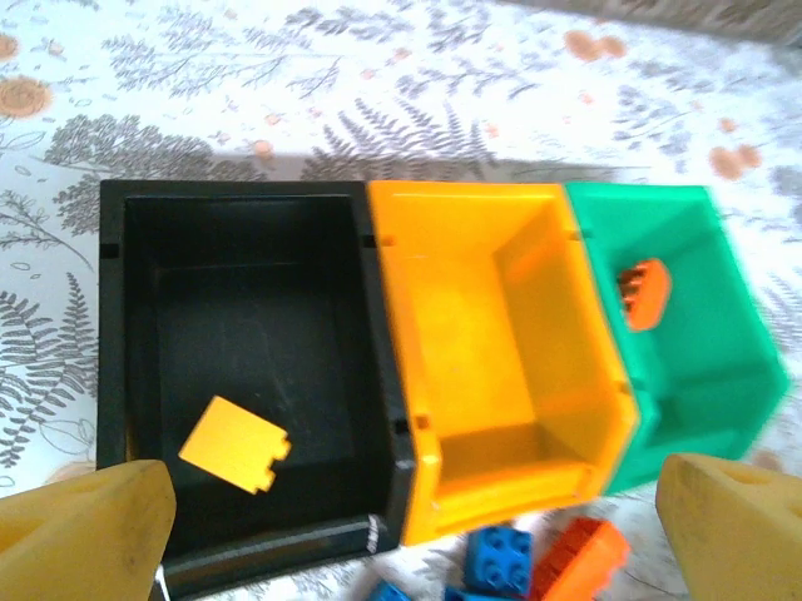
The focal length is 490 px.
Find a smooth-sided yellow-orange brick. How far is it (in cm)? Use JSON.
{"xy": [232, 443], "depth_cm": 23.0}
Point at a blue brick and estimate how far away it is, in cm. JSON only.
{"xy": [499, 551], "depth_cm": 26.3}
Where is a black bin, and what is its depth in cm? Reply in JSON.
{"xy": [241, 288], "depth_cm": 28.7}
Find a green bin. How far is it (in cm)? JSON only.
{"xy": [708, 381], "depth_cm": 33.0}
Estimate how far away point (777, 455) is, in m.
0.369
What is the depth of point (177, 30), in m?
0.340
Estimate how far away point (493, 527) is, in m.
0.268
